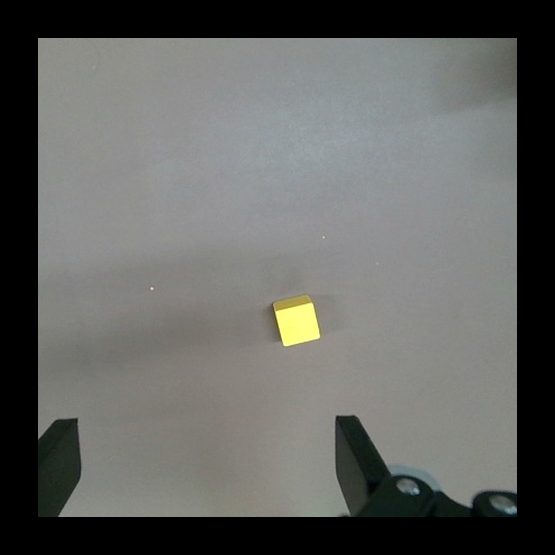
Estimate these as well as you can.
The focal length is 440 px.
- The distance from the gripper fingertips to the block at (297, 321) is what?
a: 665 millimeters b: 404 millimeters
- b: 404 millimeters
